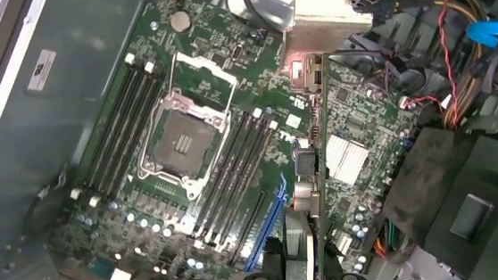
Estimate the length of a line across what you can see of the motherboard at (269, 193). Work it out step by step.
Actual size ~ 30.8 cm
Edge pixels: (95, 124), (366, 232)
Size in pixels = sqrt((366 - 95)**2 + (232 - 124)**2) = 292 px
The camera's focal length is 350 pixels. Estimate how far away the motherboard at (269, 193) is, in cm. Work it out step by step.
Depth = focal length * actual size / size in pixels = 350 * 30.8 / 292 = 36.9 cm
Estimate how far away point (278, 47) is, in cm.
36.4
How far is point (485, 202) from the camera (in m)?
0.246
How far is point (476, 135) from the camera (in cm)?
26.5
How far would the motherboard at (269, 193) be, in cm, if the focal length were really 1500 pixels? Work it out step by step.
Depth = focal length * actual size / size in pixels = 1500 * 30.8 / 292 = 158.2 cm
